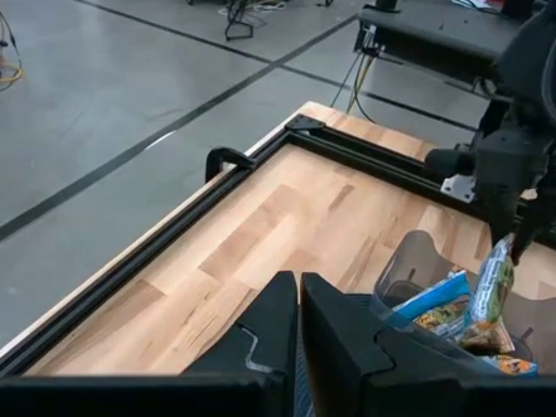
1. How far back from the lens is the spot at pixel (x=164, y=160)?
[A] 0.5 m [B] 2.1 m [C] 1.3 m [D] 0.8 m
[B]
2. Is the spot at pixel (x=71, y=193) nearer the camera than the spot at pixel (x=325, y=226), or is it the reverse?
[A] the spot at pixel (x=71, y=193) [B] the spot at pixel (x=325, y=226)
[B]
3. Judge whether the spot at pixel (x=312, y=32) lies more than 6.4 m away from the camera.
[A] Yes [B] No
[B]
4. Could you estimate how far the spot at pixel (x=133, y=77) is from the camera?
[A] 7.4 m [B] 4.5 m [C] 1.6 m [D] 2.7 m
[D]
